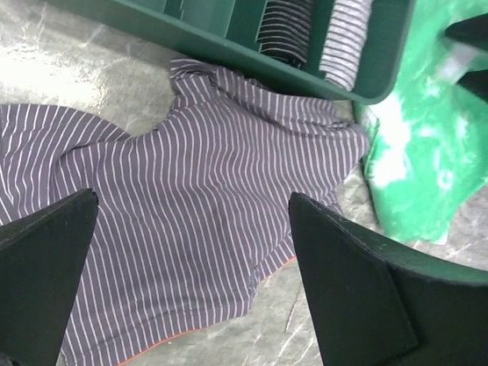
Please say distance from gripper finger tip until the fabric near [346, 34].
22.1 cm
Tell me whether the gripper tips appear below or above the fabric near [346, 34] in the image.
below
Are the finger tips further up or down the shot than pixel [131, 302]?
up
